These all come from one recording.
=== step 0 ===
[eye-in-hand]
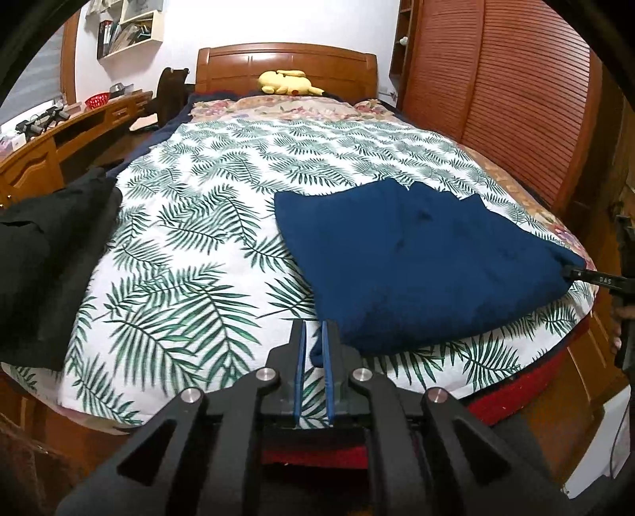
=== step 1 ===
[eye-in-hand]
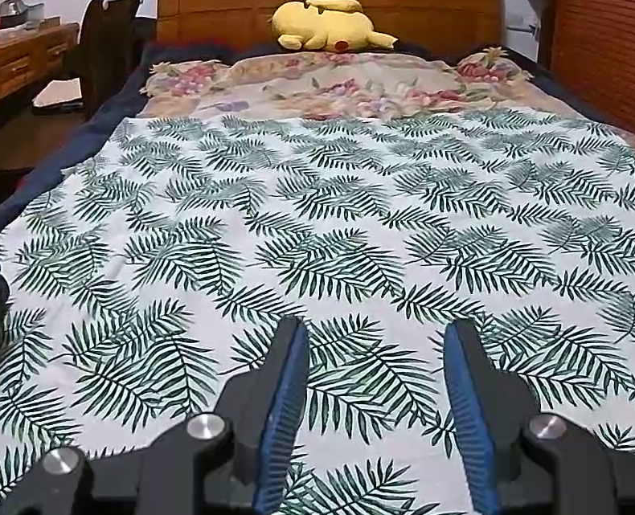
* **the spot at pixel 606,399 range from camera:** 15.9 inches.
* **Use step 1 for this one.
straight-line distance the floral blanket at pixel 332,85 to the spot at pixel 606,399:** 53.1 inches.
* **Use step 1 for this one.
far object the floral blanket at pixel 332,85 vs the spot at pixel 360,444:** The floral blanket at pixel 332,85.
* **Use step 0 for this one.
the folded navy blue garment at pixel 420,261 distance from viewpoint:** 7.8 inches.
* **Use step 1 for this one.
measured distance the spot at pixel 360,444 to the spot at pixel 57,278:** 18.1 inches.
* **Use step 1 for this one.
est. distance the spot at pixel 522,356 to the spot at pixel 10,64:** 71.1 inches.
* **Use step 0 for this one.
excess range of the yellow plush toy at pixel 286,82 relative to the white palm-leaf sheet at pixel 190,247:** 41.0 inches.
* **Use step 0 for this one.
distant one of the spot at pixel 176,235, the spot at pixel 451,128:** The spot at pixel 451,128.
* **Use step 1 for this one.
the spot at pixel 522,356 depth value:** 18.8 inches.
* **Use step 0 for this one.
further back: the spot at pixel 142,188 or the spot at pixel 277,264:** The spot at pixel 142,188.
